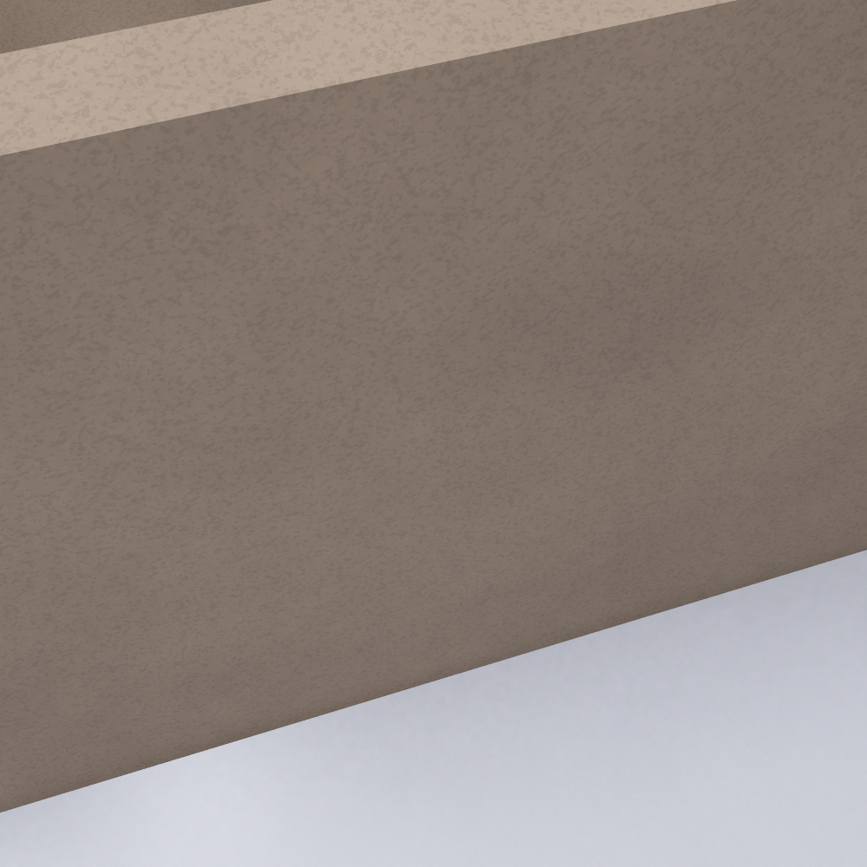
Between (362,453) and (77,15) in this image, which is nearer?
(362,453)

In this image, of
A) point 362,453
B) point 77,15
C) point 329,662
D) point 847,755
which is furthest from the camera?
point 77,15

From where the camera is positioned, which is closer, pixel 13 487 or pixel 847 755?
pixel 13 487

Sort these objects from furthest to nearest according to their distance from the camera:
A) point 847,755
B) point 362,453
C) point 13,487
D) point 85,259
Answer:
point 847,755
point 362,453
point 13,487
point 85,259

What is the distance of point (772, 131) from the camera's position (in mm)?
174

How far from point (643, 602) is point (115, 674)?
11.1 centimetres

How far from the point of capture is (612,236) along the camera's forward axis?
7.13 inches

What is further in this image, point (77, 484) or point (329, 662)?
point (329, 662)

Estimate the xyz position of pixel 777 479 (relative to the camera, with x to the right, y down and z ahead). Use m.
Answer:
(0.064, 0.009, 0.263)

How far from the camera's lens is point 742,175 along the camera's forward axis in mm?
179

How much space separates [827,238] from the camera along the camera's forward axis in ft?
0.65

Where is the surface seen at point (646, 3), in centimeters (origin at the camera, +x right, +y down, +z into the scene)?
(2.3, -4.6, 15.2)

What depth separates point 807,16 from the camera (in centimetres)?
15.8

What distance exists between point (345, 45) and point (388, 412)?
6.4cm

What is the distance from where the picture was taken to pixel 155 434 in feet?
0.60

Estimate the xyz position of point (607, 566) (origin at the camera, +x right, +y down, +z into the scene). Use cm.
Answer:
(3.3, 2.5, 27.1)

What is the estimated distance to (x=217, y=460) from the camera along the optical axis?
195mm

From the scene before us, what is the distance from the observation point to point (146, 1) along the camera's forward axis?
0.39m

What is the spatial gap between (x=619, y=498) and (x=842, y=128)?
3.43 inches

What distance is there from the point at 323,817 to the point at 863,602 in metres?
0.12

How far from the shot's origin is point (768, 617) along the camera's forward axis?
0.989ft

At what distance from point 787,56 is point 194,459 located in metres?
0.09

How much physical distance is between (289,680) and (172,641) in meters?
0.04
